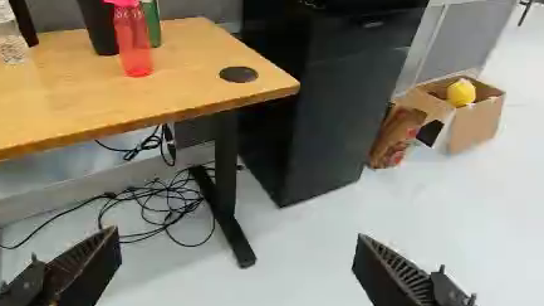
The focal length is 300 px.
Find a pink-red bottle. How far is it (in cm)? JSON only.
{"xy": [133, 47], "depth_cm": 66.5}
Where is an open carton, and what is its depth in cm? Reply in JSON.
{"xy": [476, 117], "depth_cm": 164.9}
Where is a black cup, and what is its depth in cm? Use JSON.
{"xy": [93, 15], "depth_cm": 73.8}
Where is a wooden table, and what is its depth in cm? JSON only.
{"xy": [76, 112], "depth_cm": 58.2}
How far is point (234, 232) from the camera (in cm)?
118.3
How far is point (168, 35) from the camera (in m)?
0.935
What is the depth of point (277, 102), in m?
1.120
